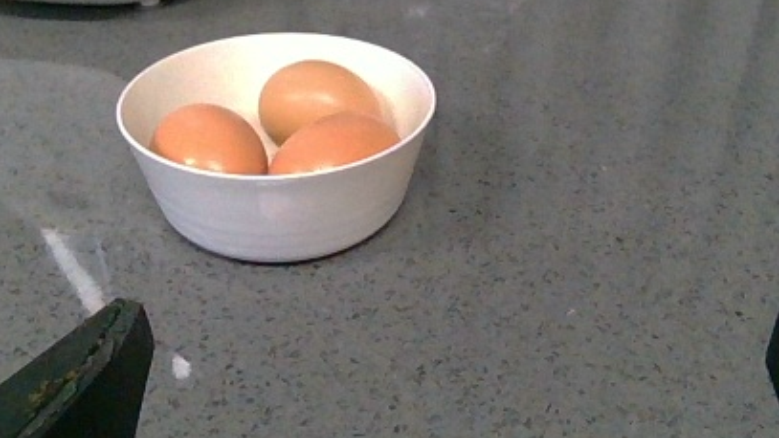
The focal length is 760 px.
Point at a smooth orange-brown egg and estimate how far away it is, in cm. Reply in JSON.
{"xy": [201, 134], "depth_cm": 26.9}
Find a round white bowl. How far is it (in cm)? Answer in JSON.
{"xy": [253, 219], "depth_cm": 25.3}
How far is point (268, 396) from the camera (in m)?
0.224
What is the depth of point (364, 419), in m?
0.218
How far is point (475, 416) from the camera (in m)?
0.220
